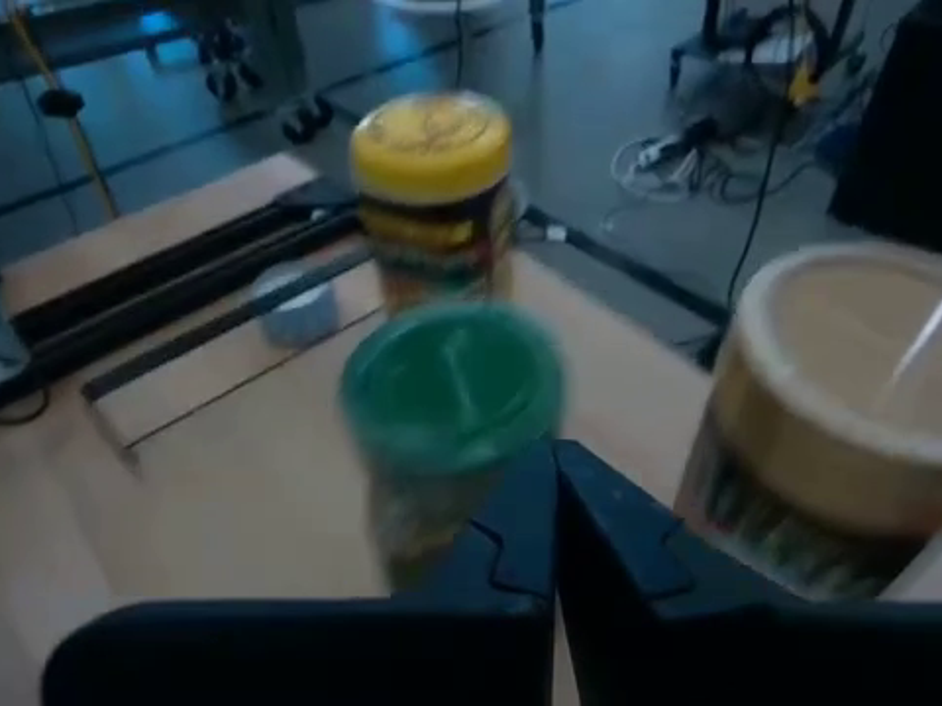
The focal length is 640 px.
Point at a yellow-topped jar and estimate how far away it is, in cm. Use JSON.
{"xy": [430, 146], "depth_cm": 19.7}
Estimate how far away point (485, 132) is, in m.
0.200
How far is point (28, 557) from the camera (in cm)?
37.6
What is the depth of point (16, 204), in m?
2.053
